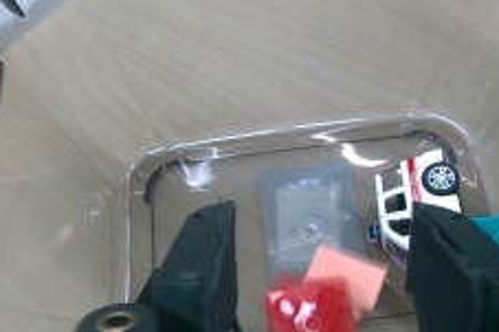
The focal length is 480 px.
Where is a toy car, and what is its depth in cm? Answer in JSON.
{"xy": [420, 181], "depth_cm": 21.7}
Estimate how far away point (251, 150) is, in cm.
27.0
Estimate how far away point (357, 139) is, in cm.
27.1
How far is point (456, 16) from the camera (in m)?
0.30
